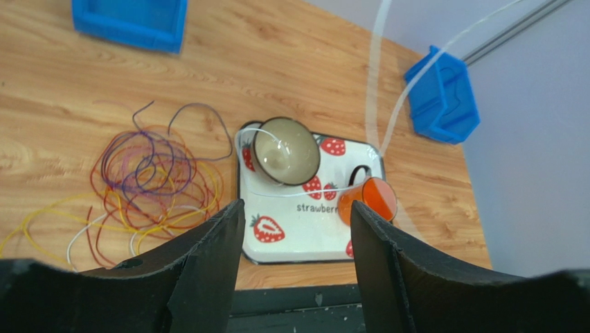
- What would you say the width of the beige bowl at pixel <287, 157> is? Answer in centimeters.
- approx. 13.0 cm
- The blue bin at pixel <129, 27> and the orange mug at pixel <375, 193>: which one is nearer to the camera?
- the blue bin
